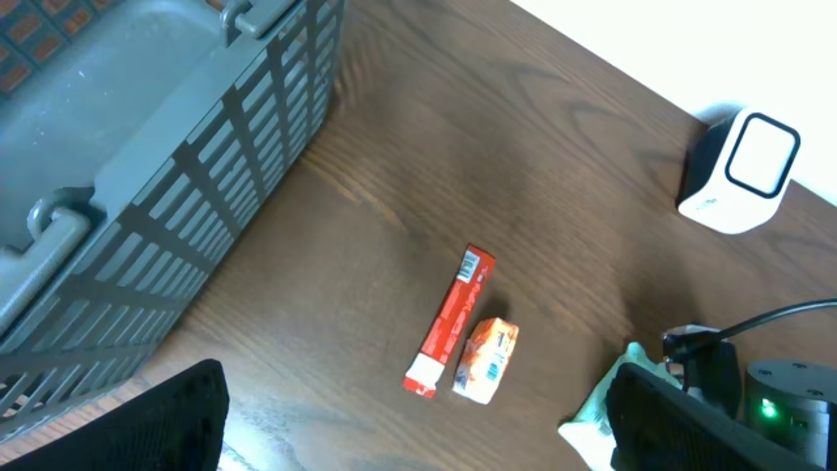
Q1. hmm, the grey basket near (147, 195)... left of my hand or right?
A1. Left

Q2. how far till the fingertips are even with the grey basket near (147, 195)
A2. 113 millimetres

